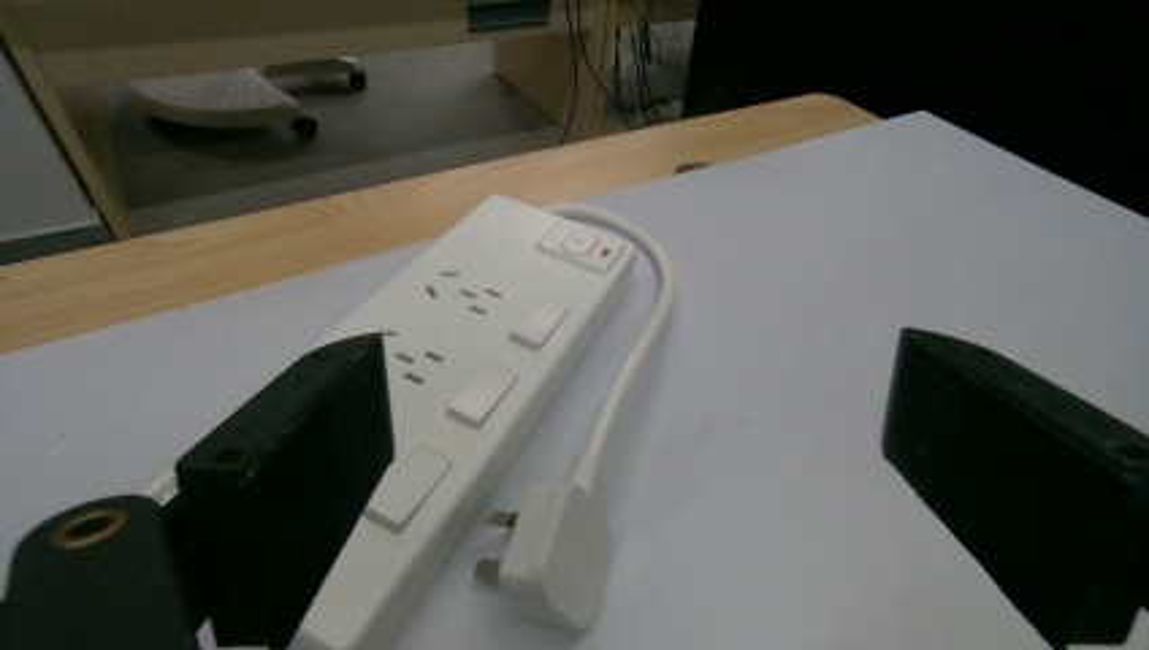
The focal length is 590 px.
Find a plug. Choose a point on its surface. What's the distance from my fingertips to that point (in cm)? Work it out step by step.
Where the fingertips would meet: at (625, 364), depth: about 11.4 cm
Plug: at (548, 572), depth: about 16.4 cm
Ahead = object depth - fingertip depth = 16.4 - 11.4 = 5.0 cm
Right of the fingertips: about -1.7 cm
Down from the fingertips: about 6.2 cm
Straight-line distance = sqrt(ahead^2 + right^2 + down^2) = sqrt(5.0^2 + (-1.7)^2 + 6.2^2) = 8.1 cm
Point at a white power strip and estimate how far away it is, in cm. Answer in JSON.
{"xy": [489, 315], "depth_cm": 24.7}
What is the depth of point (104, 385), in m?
0.233
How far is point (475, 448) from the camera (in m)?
0.201
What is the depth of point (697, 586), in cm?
20.0
